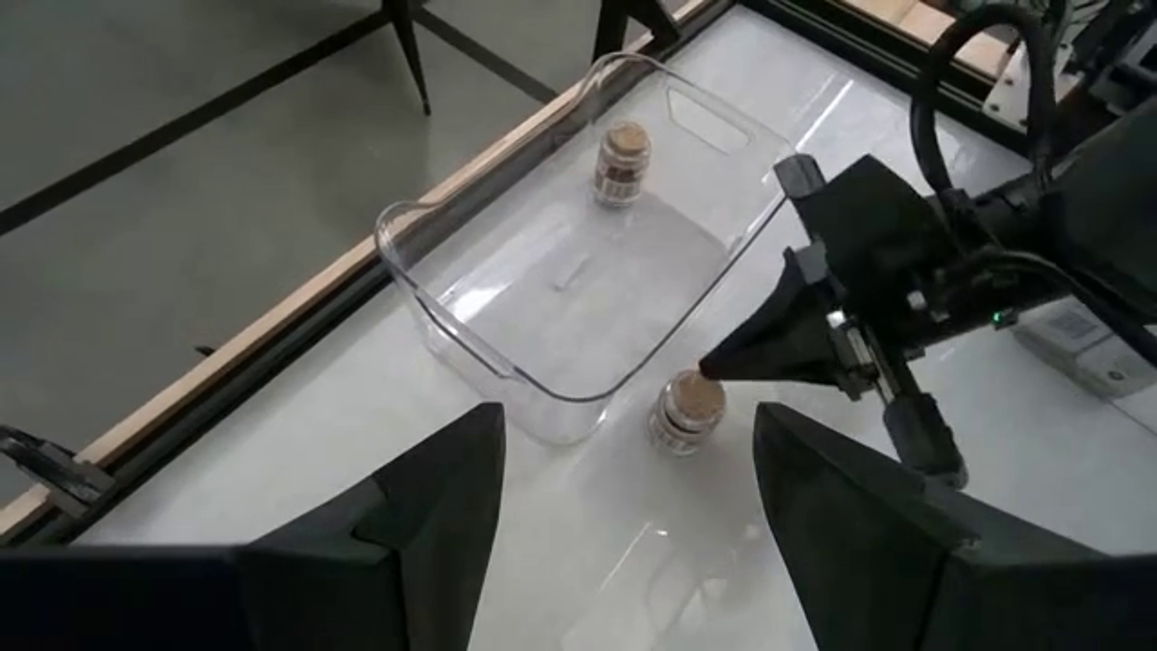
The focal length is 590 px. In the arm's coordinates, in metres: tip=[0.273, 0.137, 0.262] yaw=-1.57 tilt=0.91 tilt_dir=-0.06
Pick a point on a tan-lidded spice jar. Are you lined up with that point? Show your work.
Tan-lidded spice jar: at (686, 407)
Spot straight below the gripper: (565, 611)
Offset right in the image ≈ 0.071 m
Offset up in the image ≈ 0.111 m
Image right, in the arm's axes = (cos(yaw), sin(yaw)) = (cos(-1.57), sin(-1.57)) = (0.001, -1.000)
Image up, in the arm's axes = (-sin(yaw), cos(yaw)) = (1.000, 0.001)
Move = offset right * image right + offset up * image up = 0.071 * (0.001, -1.000) + 0.111 * (1.000, 0.001) = (0.111, -0.071) m
New position = tip + move = (0.273, 0.137) + (0.111, -0.071) = (0.384, 0.066) m
Distance to move = sqrt(0.111^2 + (-0.071)^2) = 0.132 m
Lined up (within 0.02 m)? 0.132 >= 0.02, so no
